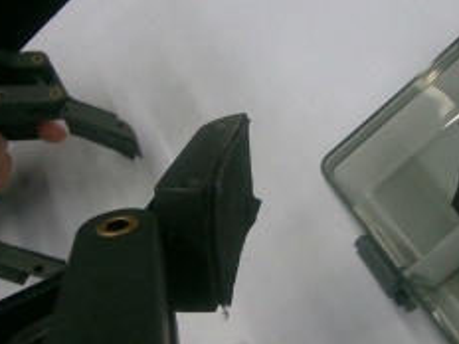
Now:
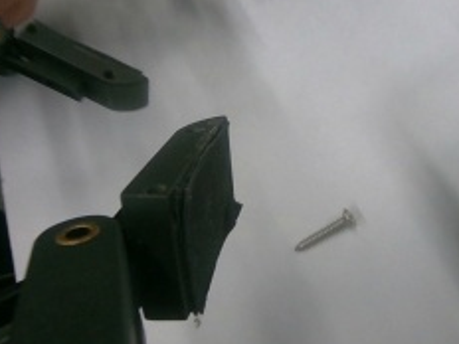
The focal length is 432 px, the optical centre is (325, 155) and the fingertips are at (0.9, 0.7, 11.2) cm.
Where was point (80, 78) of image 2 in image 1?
[17, 272]
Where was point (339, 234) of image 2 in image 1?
out of view
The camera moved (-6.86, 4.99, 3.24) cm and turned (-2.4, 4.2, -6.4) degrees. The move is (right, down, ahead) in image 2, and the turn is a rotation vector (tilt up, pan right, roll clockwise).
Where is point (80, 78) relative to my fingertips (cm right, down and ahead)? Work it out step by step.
In image 1: (17, 272)
Lens distortion: small
Without the rotation = (17, 272) rotated by (2.4, -4.2, 6.4) degrees = (-41, 221)
Parallax in y = 221 - 78 = 143 px
Pixels from centre = 221 - 155 = 66 px
Depth = (focal length × move down - pixels from centre × move ahead) / parallax = (432 × 4.99 - 66 × 3.24) / 143 = (2155.68 - 213.84) / 143 = 1941.84 / 143 = 13.6 cm
Right of the camera = (x - centre x) × depth / focal length = (80 - 325) × 13.6 / 432 = -7.7 cm
Down from the camera = (y - centre y) × depth / focal length = (78 - 155) × 13.6 / 432 = -2.4 cm
From the fingertips = (right, down, depth) - fingertips = (-7.7, -2.4, 13.6) - (0.9, 0.7, 11.2) = (-8.6, -3.1, 2.4) cm
Between the fingers? no
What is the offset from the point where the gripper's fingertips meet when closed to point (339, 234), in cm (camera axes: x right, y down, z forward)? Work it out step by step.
In image 1: out of view, so can't triangulate
Estimated depth ≈ 15.4 cm
Right of the camera = (x - centre x) × depth / focal length = (339 - 325) × 15.4 / 432 = 0.5 cm
Down from the camera = (y - centre y) × depth / focal length = (234 - 155) × 15.4 / 432 = 2.8 cm
From the fingertips = (right, down, depth) - fingertips = (0.5, 2.8, 15.4) - (0.9, 0.7, 11.2) = (-0.4, 2.1, 4.2) cm
Between the fingers? no
